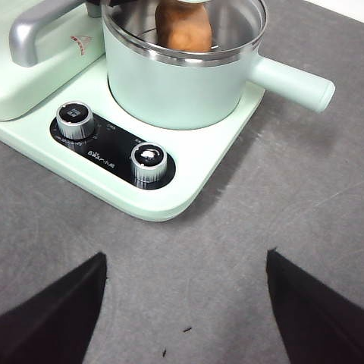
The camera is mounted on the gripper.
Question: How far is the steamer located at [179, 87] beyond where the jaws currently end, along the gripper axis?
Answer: About 216 mm.

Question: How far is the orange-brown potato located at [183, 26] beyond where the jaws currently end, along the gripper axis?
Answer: About 249 mm.

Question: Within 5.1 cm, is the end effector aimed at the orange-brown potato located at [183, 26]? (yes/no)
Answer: No.

